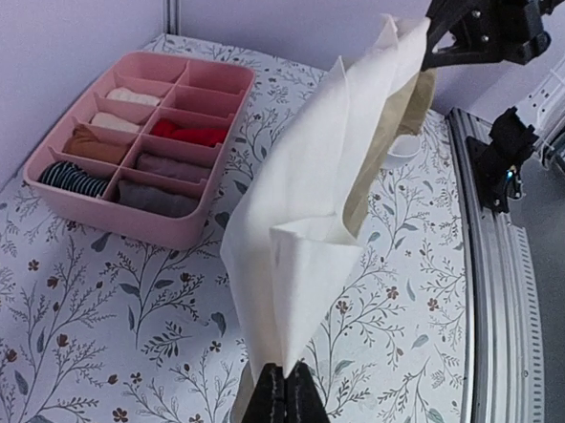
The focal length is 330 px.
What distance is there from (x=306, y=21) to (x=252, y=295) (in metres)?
0.695

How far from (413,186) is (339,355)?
0.307 metres

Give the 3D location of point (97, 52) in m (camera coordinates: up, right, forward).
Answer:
(0.299, -0.349, 0.499)

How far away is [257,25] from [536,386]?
880 millimetres

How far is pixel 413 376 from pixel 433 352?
4.4 cm

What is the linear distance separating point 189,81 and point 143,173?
0.777ft

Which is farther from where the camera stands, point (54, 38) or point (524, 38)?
point (54, 38)

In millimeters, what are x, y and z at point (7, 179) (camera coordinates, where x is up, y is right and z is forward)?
(50, -427, 379)

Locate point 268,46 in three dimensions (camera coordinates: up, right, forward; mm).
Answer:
(389, -34, 701)

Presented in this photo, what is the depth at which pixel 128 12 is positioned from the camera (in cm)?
53.2

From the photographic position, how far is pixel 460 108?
0.704 meters

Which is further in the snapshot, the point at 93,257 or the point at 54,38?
the point at 54,38

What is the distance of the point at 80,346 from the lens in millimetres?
288

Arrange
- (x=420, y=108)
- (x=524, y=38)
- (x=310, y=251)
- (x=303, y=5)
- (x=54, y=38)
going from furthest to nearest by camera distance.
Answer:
(x=303, y=5), (x=54, y=38), (x=420, y=108), (x=524, y=38), (x=310, y=251)

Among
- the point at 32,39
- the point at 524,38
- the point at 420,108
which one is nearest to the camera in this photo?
the point at 524,38

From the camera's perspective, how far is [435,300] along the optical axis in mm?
395

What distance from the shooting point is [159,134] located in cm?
41.6

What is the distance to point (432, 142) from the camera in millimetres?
595

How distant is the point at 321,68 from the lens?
71.0cm

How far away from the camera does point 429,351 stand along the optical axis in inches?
13.84

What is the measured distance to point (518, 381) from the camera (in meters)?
0.333

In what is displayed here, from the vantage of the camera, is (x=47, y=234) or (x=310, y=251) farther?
(x=47, y=234)

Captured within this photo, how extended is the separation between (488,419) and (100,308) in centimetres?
49.6
